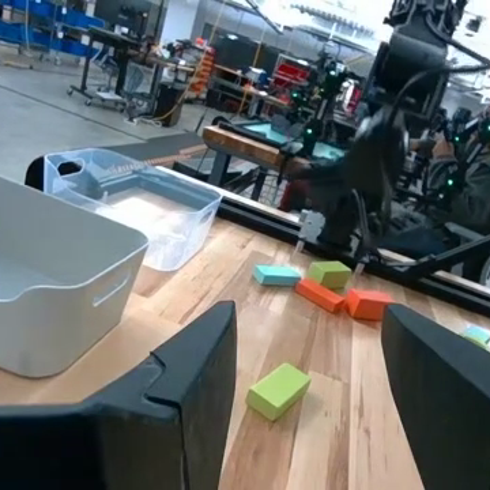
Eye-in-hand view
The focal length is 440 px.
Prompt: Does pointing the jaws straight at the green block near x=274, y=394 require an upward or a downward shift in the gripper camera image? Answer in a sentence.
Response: That's a move down.

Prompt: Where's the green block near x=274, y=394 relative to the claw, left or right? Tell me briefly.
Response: Looks like left.

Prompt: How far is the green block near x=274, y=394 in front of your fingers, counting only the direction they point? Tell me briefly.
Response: Approx. 19.4 cm.

